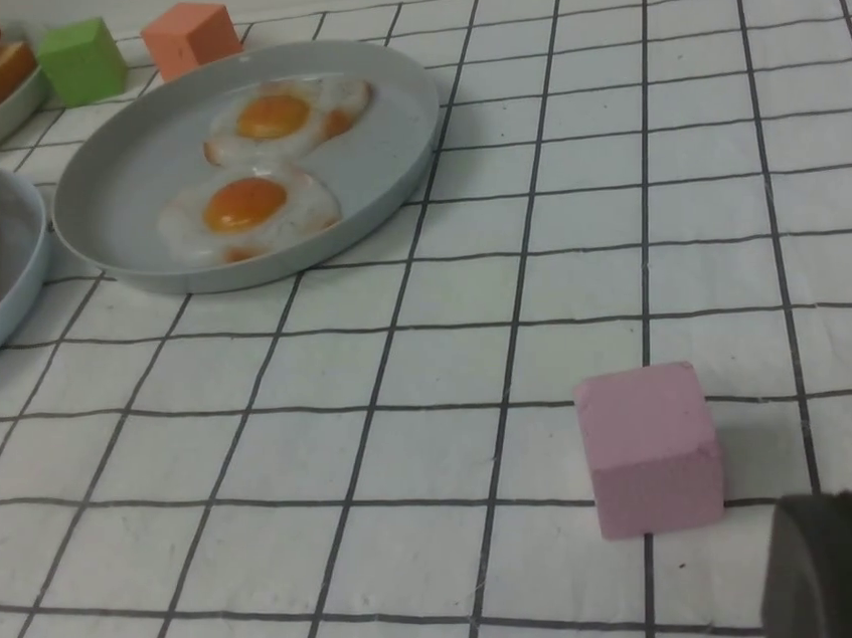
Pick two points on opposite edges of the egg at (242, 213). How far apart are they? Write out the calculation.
Physical size ≈ 7.3 cm
Edges: (166, 246), (317, 181)
Apparent size = √((317 − 166)² + (246 − 181)²) = 164 px
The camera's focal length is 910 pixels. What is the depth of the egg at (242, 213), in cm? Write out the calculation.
Depth = focal length × physical size ÷ apparent size = 910 × 7.3 ÷ 164 = 40.5 cm
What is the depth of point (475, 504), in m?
0.285
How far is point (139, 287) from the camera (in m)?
0.392
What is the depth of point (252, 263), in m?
0.368
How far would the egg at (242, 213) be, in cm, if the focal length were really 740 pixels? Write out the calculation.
Depth = focal length × physical size ÷ apparent size = 740 × 7.3 ÷ 164 = 32.9 cm
